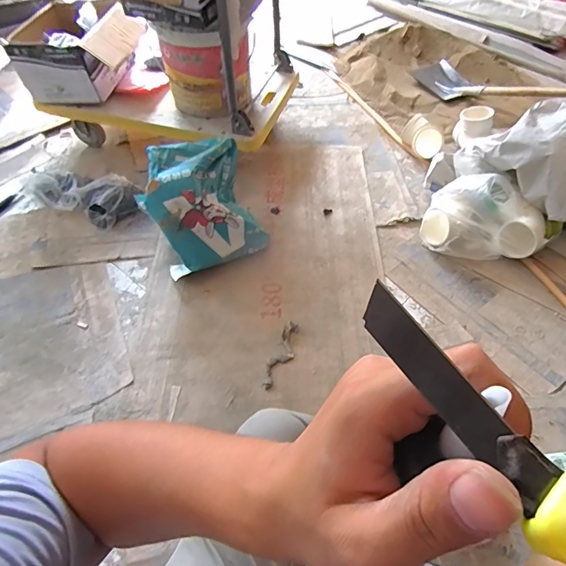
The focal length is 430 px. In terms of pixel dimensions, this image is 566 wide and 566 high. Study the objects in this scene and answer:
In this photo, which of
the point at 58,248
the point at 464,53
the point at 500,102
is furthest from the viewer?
the point at 464,53

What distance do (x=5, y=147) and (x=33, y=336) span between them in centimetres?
96.7

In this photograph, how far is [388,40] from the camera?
2.205 meters

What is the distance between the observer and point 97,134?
1718 millimetres

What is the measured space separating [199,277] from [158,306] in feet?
0.465

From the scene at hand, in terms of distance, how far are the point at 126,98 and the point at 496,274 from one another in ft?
4.674

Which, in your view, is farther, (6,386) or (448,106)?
(448,106)

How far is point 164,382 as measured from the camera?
1.108 meters

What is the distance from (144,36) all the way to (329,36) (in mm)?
1101

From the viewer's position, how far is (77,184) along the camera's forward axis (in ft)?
5.048

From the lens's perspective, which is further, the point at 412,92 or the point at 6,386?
the point at 412,92

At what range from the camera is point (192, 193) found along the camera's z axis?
1182 mm

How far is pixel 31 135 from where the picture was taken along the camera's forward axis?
181.8 centimetres

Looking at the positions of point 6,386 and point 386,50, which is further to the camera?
point 386,50

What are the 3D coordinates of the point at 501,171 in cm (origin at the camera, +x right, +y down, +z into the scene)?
(67.9, -34.6, 126.9)

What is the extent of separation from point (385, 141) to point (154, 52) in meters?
0.947

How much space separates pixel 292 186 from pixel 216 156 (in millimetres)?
382

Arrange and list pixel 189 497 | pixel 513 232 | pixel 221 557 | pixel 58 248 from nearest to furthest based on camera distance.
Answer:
1. pixel 189 497
2. pixel 221 557
3. pixel 513 232
4. pixel 58 248

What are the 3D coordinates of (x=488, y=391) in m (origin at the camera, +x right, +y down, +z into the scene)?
(0.067, 0.036, 0.132)

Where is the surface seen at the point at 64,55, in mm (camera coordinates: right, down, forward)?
(-706, -743, 1512)

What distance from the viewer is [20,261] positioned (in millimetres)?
1372

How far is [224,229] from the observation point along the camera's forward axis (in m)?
1.254

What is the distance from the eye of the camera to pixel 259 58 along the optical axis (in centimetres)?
172.3
